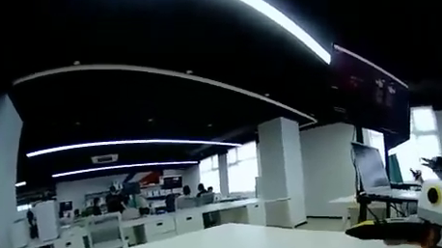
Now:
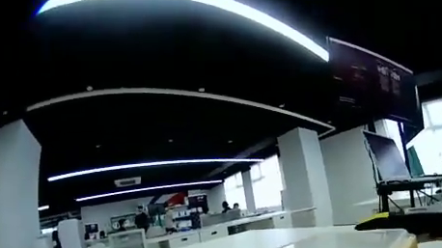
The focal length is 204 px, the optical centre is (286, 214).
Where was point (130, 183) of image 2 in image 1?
[107, 160]
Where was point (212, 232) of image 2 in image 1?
[187, 217]
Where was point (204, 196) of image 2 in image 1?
[179, 177]
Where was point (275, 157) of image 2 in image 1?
[253, 143]
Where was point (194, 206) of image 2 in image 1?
[169, 188]
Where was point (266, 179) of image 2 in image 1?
[242, 164]
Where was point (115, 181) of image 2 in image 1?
[92, 158]
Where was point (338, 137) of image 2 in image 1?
[319, 130]
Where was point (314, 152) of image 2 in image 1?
[293, 143]
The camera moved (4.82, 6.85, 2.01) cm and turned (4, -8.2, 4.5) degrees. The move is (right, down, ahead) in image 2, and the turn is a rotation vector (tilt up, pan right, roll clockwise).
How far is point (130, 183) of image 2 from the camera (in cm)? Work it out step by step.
Same point in image 1: (107, 160)
Lens distortion: too large to triangulate
Depth ≈ 465.9 cm
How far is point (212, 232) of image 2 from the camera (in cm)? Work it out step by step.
Same point in image 1: (187, 217)
Lens distortion: too large to triangulate
Depth ≈ 241.5 cm
